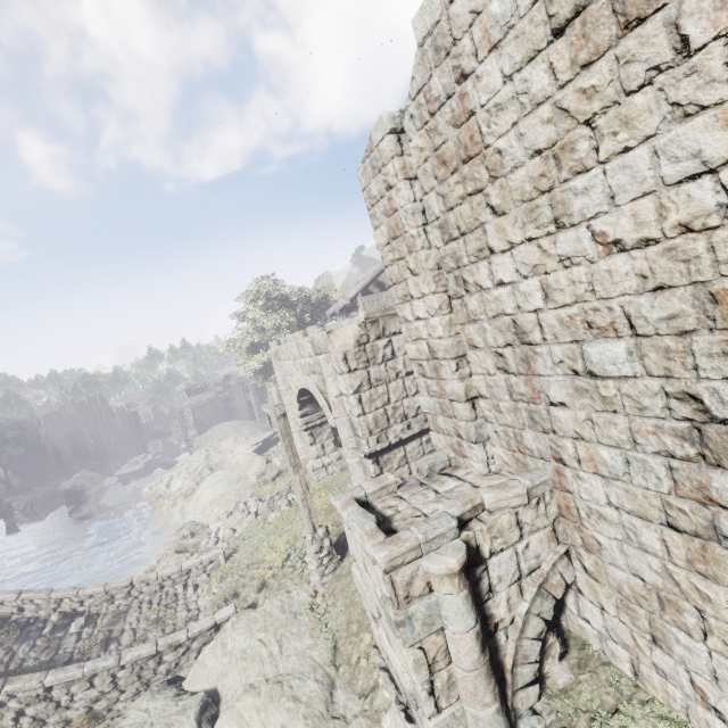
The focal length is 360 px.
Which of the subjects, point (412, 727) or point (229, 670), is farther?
point (229, 670)

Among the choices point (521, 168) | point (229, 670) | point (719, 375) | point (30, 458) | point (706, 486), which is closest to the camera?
point (719, 375)

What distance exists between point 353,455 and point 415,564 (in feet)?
20.9

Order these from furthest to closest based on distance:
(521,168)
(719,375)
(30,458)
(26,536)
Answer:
1. (30,458)
2. (26,536)
3. (521,168)
4. (719,375)

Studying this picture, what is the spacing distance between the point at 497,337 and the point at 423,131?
10.4ft

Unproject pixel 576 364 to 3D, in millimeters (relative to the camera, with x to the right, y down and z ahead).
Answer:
(2456, 7, 4215)

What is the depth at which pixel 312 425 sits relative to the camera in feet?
49.6

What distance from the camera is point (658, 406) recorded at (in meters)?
3.56

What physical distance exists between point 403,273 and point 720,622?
5697 millimetres

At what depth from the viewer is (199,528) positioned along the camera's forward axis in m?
17.2

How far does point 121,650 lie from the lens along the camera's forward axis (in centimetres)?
988

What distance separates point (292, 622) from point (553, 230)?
9.98m

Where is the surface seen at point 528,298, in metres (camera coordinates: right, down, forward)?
(2.04, -0.81, 4.53)

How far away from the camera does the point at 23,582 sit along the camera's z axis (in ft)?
73.4

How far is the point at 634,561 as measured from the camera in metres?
4.31

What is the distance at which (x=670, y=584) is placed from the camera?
3.98 meters

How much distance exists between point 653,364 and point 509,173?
8.51 feet

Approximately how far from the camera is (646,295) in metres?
3.37

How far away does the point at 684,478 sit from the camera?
11.6 ft

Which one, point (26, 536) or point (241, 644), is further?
point (26, 536)

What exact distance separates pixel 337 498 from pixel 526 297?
13.7 feet

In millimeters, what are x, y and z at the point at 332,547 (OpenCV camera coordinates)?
(-833, 4889, 9688)

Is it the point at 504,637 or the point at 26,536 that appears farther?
the point at 26,536
